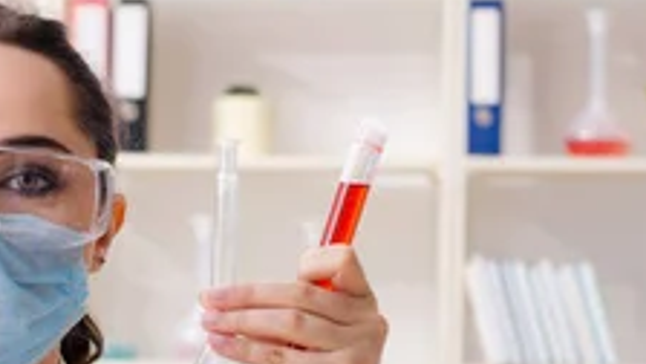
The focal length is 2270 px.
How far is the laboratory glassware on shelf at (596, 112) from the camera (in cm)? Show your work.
Endpoints: (597, 7), (597, 155)
Actual size ~ 30.5 cm
Size in pixels = 155 - 7 = 148 px
Distance from the camera = focal length * actual size / size in pixels = 2270 * 30.5 / 148 = 467.8 cm
